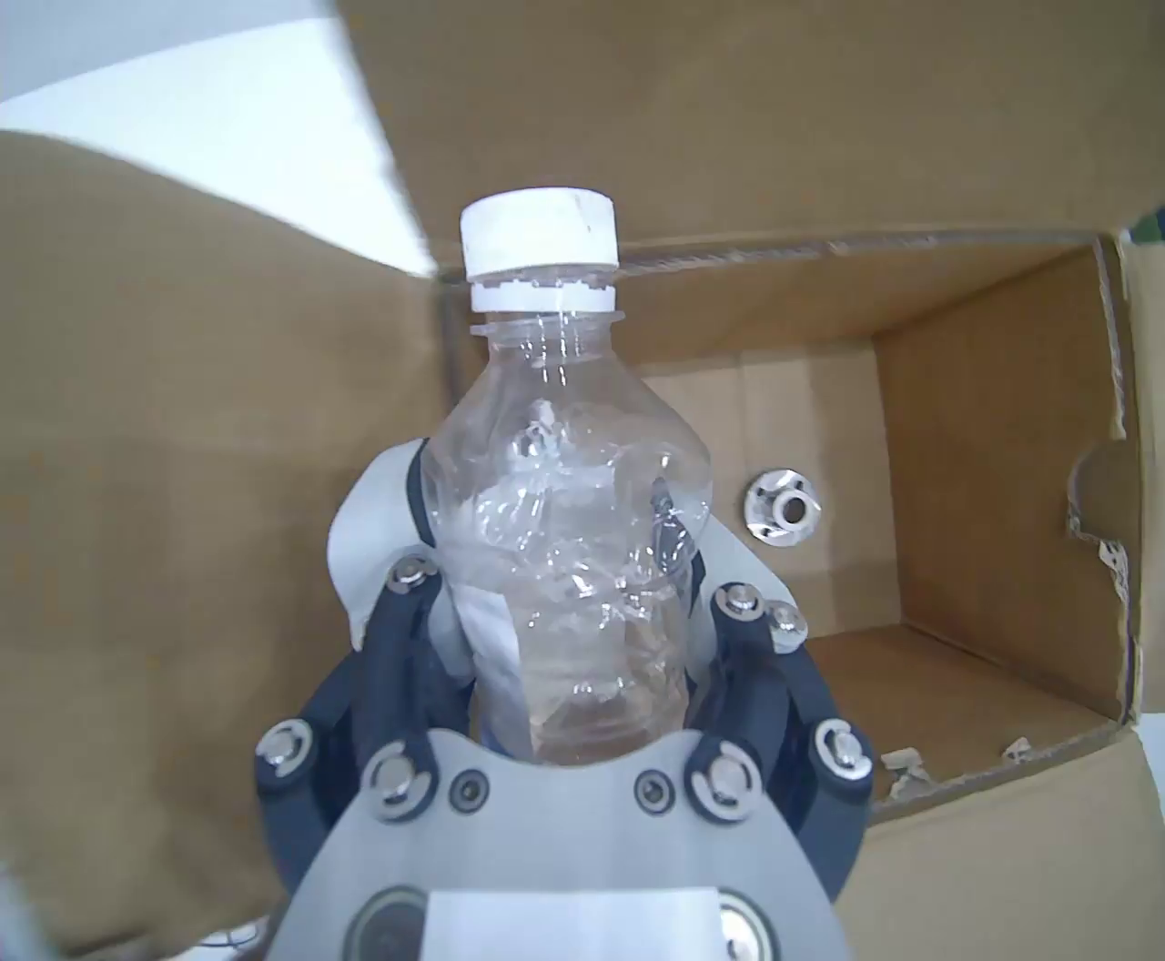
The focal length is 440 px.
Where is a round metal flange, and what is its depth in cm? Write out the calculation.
Pixel: (783, 509)
Edge pixels: (782, 469), (782, 546)
Size in pixels = 546 - 469 = 77 px
Physical size ≈ 5.6 cm
Distance from the camera = focal length * physical size / size in pixels = 440 * 5.6 / 77 = 32.0 cm
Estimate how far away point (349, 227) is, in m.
0.302
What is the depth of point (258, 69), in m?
0.291
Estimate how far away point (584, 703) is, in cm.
9.0
